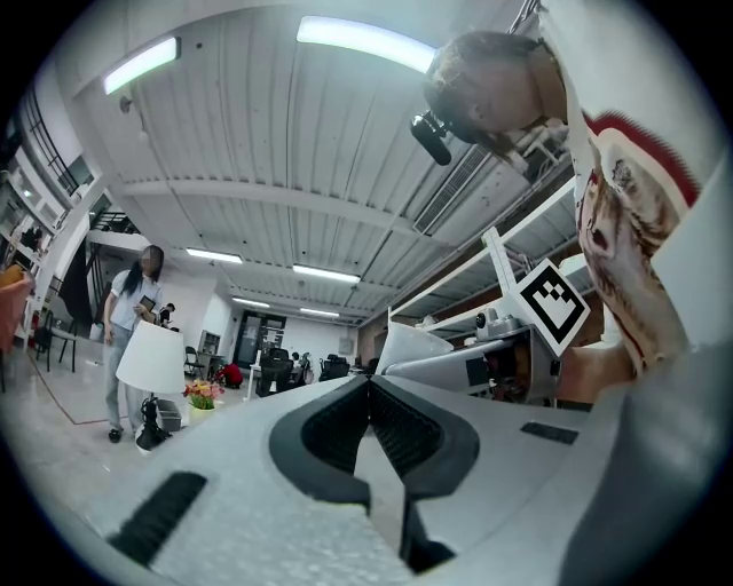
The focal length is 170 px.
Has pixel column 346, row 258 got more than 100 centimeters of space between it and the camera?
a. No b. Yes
b
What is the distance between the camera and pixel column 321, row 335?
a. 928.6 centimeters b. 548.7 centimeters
b
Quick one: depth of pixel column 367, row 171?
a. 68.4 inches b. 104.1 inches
a
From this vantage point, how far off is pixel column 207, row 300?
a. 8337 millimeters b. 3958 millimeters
b
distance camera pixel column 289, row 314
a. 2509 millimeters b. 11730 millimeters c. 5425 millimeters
c
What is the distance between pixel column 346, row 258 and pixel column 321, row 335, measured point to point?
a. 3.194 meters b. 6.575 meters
a
